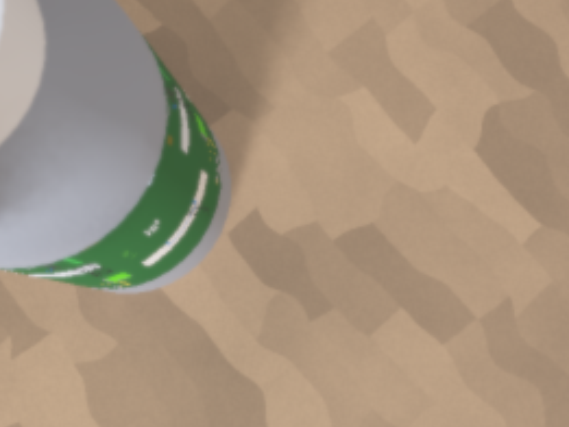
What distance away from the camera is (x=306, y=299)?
0.205m

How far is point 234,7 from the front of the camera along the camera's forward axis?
0.215m

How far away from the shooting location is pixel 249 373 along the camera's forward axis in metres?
0.204

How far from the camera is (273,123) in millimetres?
211

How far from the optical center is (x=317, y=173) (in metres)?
0.209

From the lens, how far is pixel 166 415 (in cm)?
20.5

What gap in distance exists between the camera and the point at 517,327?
20.1cm
